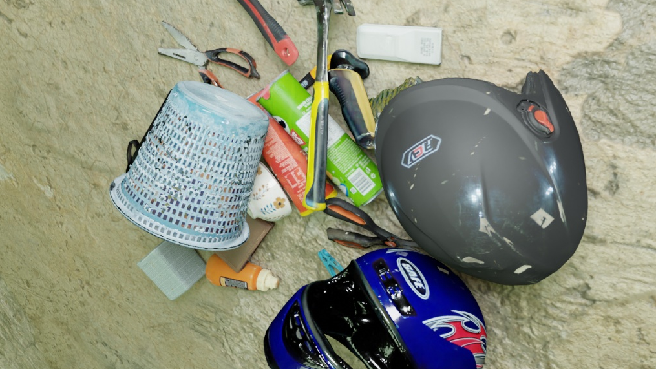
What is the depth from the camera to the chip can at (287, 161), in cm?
97.9
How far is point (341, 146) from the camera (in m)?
0.88
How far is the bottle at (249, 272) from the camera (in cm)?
116.5
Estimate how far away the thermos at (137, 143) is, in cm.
113.7
